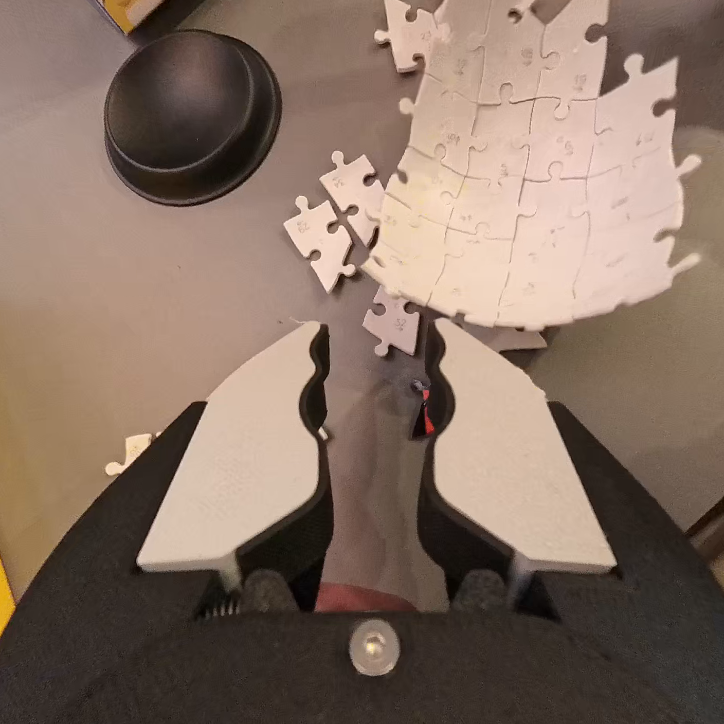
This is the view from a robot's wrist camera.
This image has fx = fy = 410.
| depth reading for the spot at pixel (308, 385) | 3.9 inches. |
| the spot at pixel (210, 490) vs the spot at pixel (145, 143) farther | The spot at pixel (145, 143). |
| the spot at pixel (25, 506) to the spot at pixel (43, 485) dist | 0.5 inches. |
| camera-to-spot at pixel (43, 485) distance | 7.6 inches. |
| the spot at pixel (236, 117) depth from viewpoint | 7.5 inches. |
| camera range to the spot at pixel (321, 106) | 7.7 inches. |
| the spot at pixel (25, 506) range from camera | 7.6 inches. |
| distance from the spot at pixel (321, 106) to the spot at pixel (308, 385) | 6.3 inches. |
